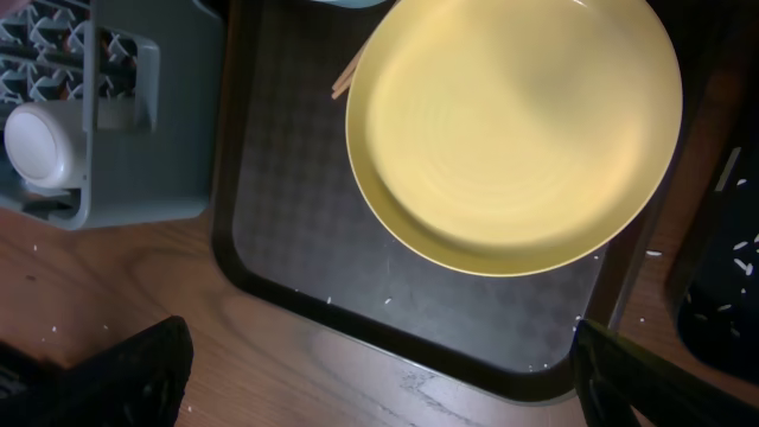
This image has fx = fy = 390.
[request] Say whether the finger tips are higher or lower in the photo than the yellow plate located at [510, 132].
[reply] Lower
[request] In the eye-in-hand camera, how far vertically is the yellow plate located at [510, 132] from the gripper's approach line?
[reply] Up by 17 millimetres
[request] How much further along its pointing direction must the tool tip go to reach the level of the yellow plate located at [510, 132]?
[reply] Roughly 167 millimetres
